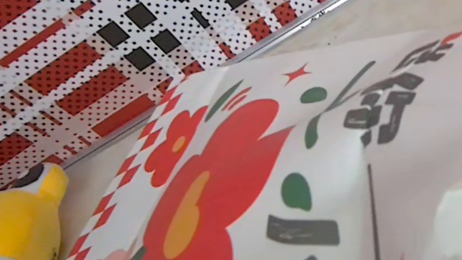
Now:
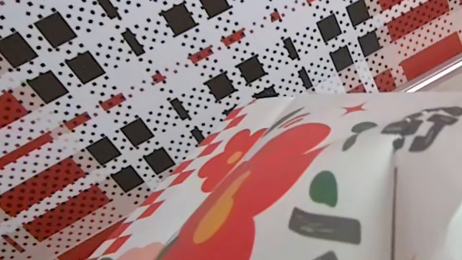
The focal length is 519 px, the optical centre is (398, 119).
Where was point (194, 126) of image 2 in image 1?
[193, 8]
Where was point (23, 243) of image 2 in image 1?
[59, 117]
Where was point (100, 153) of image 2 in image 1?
[111, 37]
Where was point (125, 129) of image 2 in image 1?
[129, 13]
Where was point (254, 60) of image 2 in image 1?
out of view
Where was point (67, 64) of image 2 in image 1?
out of view
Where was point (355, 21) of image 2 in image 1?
out of view
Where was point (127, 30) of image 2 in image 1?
out of view
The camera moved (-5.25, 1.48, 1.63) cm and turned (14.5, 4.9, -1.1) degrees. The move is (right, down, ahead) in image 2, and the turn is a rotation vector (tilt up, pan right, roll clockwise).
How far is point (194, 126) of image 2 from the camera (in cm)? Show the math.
Match in image 1: (193, 8)
Lens distortion: small, but non-square pixels can throw off triangulation
Estimated depth ≈ 47.0 cm
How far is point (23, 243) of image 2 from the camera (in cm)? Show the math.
Match in image 1: (59, 117)
Lens distortion: small, but non-square pixels can throw off triangulation
Estimated depth ≈ 45.0 cm
